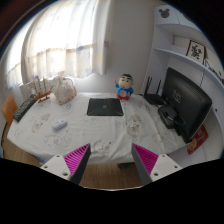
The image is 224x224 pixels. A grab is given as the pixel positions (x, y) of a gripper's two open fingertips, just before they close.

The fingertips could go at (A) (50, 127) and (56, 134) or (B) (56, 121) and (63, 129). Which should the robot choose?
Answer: B

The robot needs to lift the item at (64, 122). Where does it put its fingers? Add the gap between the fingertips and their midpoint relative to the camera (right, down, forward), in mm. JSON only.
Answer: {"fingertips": [[52, 124], [57, 131]], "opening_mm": 75, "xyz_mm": [-340, 97, 430]}

